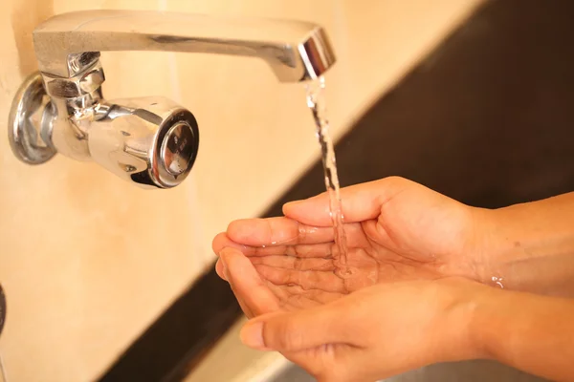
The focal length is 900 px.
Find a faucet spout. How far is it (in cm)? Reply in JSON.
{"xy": [180, 33], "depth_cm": 43.1}
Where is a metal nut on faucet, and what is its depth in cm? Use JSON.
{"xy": [76, 82], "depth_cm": 47.5}
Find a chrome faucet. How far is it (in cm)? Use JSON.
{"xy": [146, 119], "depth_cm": 47.3}
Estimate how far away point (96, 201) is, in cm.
57.2
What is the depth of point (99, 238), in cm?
58.9
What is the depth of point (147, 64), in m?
0.579
